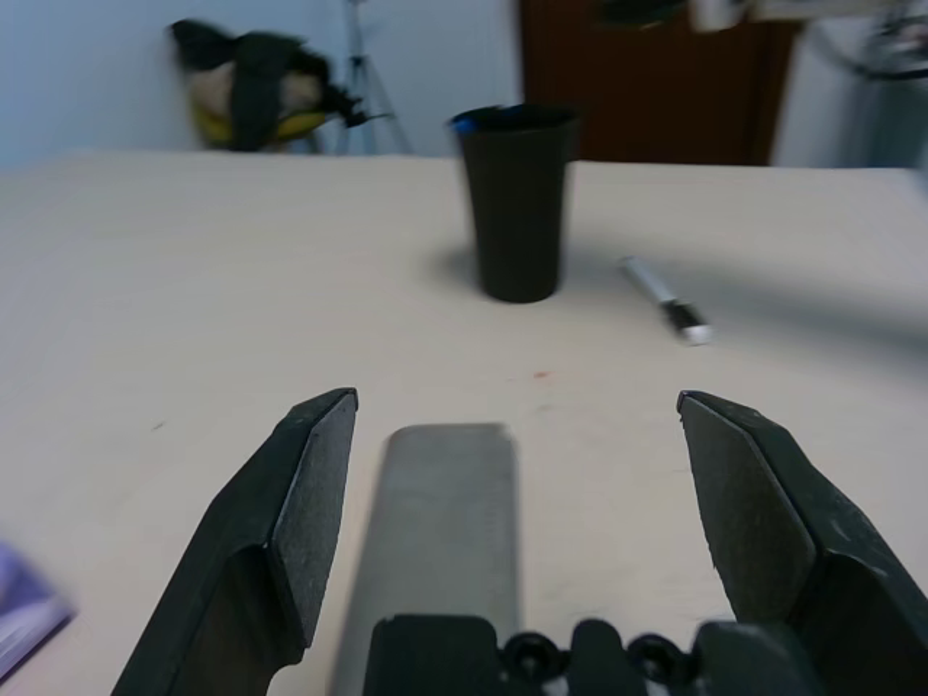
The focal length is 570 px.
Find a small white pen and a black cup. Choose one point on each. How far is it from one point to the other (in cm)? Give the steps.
Small white pen: at (690, 326), depth ≈ 33.2 cm
Black cup: at (516, 148), depth ≈ 32.2 cm
Difference in the image plane ≈ 14.3 cm
Depth difference = 33.2 − 32.2 = 1.0 cm
Straight-line distance = √(difference in the image plane² + depth difference²) = √(14.3² + 1.0²) = 14.3 cm
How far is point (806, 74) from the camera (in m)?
1.607
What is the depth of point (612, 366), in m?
0.320
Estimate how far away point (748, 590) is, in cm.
9.1
